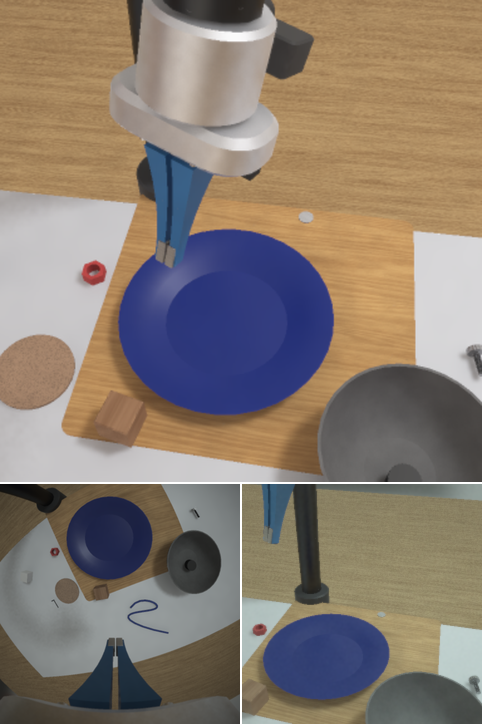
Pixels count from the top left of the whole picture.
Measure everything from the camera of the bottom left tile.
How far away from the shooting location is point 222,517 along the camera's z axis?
11.76 inches

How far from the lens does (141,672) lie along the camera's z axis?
5.482 feet

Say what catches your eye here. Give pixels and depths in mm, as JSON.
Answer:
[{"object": "block", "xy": [101, 592], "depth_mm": 387}, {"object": "nut", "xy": [52, 552], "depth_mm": 373}, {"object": "bowl", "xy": [203, 558], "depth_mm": 351}, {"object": "plate", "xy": [109, 537], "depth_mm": 355}, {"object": "bolt", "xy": [195, 511], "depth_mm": 297}, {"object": "coaster", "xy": [67, 590], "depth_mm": 425}]

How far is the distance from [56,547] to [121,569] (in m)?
0.22

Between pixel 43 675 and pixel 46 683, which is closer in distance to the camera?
pixel 43 675

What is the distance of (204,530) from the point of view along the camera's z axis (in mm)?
327

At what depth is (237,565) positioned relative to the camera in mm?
356

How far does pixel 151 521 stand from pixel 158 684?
214.5 centimetres

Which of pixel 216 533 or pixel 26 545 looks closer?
pixel 216 533

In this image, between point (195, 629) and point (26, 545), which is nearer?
point (26, 545)

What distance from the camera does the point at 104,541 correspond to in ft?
1.18

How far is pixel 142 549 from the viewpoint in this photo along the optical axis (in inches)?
13.97

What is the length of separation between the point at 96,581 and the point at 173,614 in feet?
0.93

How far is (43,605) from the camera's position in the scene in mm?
458

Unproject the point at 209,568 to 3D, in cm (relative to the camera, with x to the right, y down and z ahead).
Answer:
(27.8, -10.9, 34.5)

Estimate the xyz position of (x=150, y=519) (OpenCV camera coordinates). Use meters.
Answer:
(0.092, -0.243, 0.331)

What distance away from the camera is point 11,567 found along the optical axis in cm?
39.9

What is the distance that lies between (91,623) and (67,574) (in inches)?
7.48
